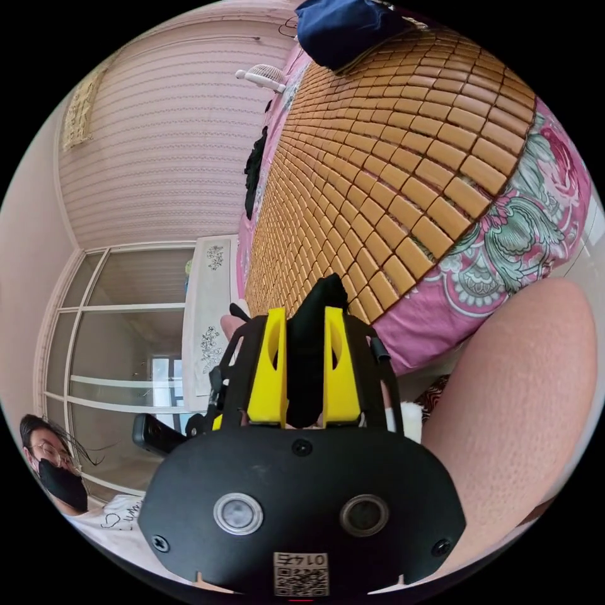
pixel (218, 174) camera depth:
1.6m
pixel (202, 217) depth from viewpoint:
1.9m
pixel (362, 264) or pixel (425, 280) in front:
Pixel (425, 280)
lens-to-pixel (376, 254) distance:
0.2m
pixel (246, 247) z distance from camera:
1.5m
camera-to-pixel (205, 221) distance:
2.0m
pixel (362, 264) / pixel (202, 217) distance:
2.5m
